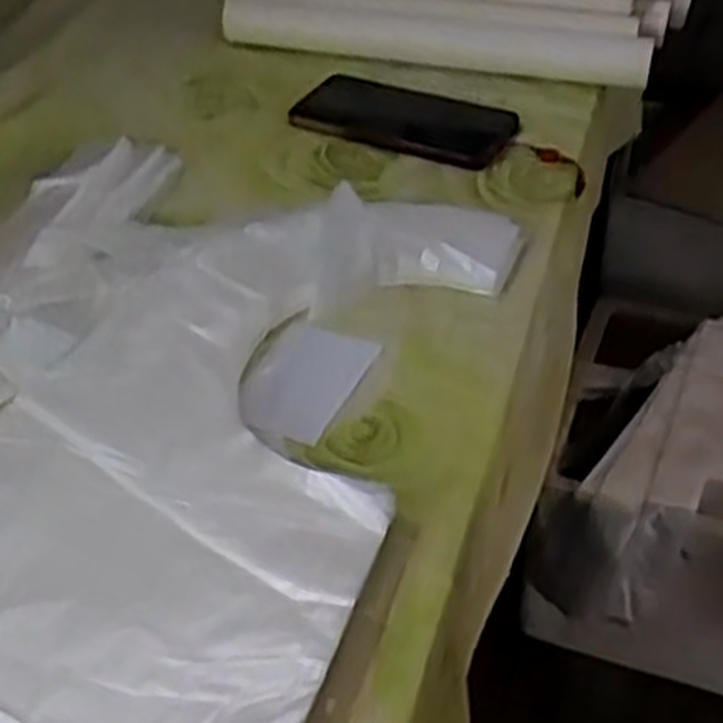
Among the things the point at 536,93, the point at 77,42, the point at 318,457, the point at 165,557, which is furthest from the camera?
the point at 77,42

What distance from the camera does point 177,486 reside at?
48.2 cm

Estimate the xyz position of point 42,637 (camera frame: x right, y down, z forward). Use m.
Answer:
(-0.131, 0.114, 0.419)

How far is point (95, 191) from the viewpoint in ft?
2.230

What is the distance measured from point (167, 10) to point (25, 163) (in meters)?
0.286

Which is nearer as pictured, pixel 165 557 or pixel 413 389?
pixel 165 557

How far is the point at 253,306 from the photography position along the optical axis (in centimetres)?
57.9

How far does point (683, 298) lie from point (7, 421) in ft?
3.329

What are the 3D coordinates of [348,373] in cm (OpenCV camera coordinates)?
(-0.7, 0.7, 56.4)

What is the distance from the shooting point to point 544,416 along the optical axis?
69.3 centimetres

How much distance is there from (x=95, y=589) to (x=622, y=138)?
0.875 metres

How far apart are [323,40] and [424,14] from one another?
3.51 inches

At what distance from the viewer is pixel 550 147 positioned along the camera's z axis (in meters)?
0.741

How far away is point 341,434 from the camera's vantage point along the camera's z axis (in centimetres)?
52.5

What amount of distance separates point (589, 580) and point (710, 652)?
15.9 centimetres

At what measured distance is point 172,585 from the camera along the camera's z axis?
0.437 m

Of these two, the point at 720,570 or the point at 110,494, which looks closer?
the point at 110,494

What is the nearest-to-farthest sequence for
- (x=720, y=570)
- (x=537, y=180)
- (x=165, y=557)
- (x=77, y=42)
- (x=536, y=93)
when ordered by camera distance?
1. (x=165, y=557)
2. (x=537, y=180)
3. (x=536, y=93)
4. (x=77, y=42)
5. (x=720, y=570)

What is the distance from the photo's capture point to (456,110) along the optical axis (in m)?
0.799

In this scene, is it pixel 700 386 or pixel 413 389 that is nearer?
pixel 413 389

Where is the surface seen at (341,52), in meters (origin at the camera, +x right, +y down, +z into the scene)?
(-0.017, -0.263, 0.856)

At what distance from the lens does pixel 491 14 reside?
82.7 cm

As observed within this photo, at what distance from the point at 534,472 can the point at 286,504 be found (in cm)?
25.5
